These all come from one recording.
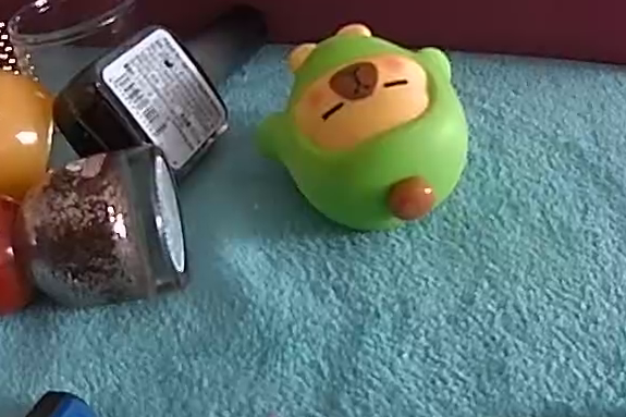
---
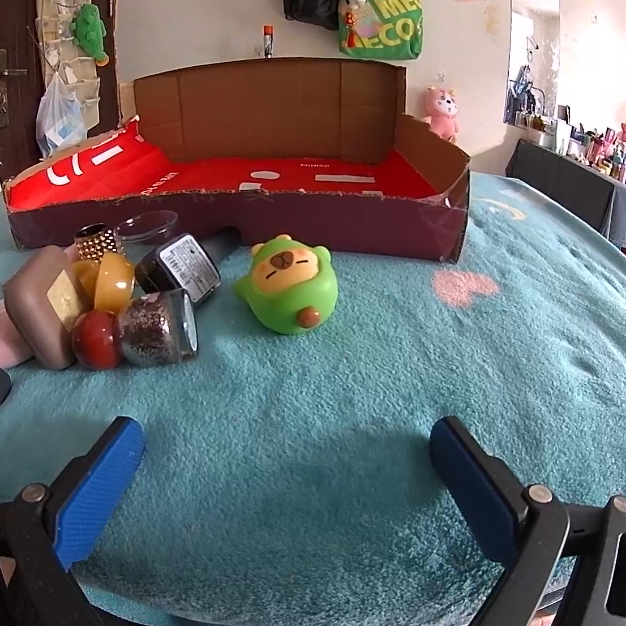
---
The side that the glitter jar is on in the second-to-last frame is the left.
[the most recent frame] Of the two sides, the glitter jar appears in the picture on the left.
